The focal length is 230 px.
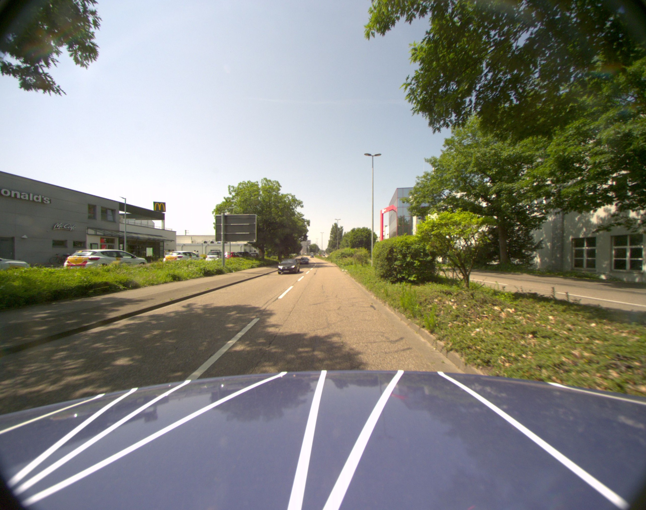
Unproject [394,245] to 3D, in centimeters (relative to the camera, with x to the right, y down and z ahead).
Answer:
(289, -50, 932)

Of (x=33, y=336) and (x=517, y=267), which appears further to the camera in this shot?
(x=517, y=267)

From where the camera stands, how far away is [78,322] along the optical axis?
5.61m

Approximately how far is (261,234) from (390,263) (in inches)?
1016

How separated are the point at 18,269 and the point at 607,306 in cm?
2182

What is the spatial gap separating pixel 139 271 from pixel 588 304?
20.8 metres

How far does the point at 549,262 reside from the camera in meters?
24.6

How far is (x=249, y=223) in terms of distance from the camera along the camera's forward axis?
19.2m

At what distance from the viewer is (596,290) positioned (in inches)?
442

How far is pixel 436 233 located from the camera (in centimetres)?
594

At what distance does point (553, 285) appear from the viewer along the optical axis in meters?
13.3

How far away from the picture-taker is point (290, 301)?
27.8 ft

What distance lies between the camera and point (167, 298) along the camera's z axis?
8.74 meters

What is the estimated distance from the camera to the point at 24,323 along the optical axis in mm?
5456

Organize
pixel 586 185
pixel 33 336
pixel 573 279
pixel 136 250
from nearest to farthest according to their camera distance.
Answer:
pixel 33 336, pixel 586 185, pixel 573 279, pixel 136 250

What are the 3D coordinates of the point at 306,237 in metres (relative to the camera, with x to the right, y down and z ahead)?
(-3.97, -4.46, 50.81)

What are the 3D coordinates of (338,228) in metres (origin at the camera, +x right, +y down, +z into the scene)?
(3.32, -6.90, 54.59)

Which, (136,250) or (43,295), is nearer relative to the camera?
(43,295)

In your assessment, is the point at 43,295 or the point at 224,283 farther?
the point at 224,283

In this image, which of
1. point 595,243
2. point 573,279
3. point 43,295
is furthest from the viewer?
point 595,243

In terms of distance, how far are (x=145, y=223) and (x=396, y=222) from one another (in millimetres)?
50077

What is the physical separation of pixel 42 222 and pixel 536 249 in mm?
47210

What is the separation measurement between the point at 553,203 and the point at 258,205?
28386mm
